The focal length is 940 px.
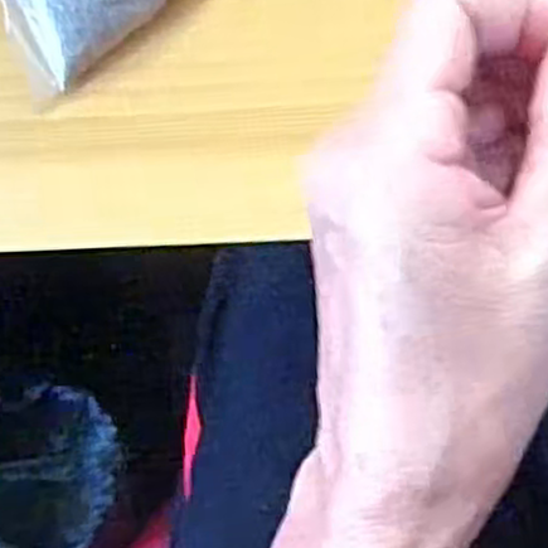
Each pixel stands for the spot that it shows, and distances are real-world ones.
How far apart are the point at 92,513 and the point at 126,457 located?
3.5 cm

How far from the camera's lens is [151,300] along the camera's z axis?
58.4 cm

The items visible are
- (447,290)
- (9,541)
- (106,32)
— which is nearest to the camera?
(447,290)

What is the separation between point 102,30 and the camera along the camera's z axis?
262 millimetres

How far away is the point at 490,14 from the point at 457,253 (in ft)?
0.185

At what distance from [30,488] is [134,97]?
1.170ft

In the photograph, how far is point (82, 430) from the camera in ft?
1.901

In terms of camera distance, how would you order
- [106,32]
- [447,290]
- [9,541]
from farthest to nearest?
[9,541] → [106,32] → [447,290]

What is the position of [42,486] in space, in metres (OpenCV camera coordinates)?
(-0.133, 0.121, 0.571)

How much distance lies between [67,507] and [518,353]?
42.2 centimetres

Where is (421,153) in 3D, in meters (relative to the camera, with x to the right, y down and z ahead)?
(0.031, -0.025, 0.193)

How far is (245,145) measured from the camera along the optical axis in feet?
0.902

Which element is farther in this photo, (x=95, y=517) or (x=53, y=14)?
(x=95, y=517)

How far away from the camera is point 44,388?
0.584m

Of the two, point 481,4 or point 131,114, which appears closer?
point 481,4

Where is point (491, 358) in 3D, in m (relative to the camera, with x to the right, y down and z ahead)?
(0.045, 0.017, 0.197)

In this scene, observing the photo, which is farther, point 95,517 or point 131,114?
point 95,517

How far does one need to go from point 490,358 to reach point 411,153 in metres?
0.046

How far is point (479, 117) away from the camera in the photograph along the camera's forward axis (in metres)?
0.229

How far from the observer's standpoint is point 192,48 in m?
0.270

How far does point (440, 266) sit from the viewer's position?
19.3 cm

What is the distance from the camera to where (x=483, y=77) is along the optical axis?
0.226 metres
